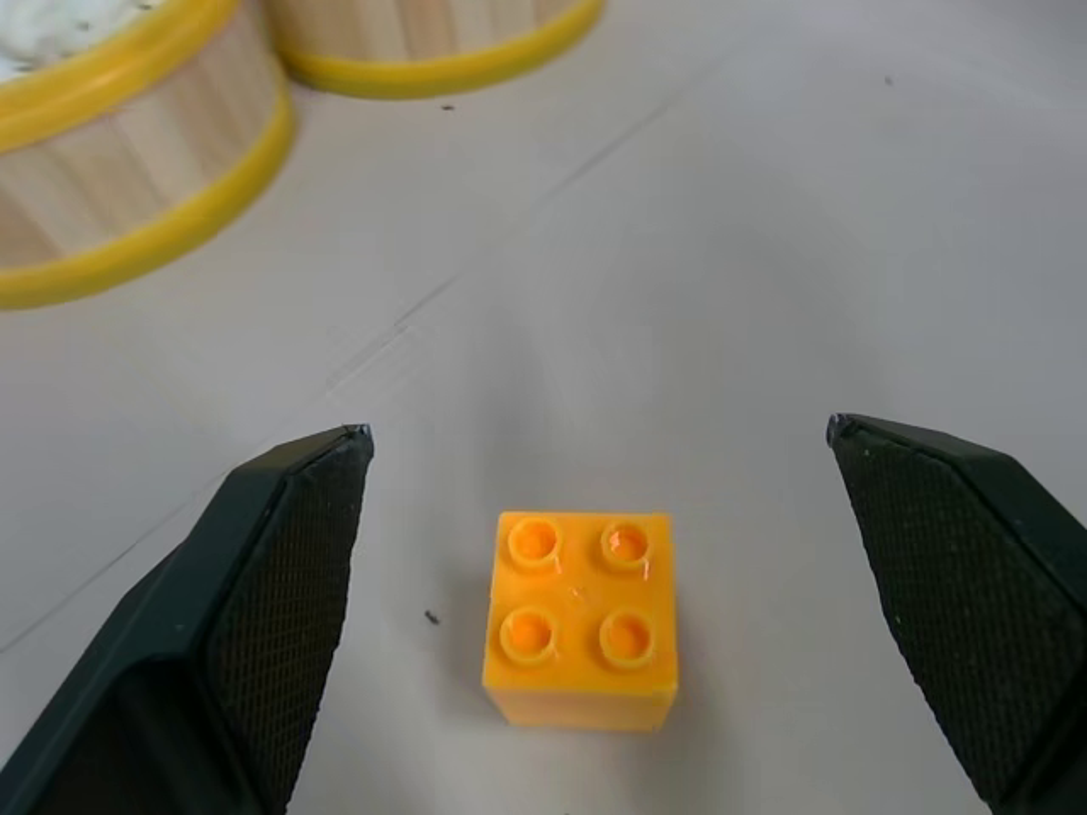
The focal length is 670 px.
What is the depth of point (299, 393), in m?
0.207
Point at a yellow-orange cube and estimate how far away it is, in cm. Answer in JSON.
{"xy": [583, 584], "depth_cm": 12.1}
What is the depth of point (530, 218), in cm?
24.7
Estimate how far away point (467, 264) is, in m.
0.236
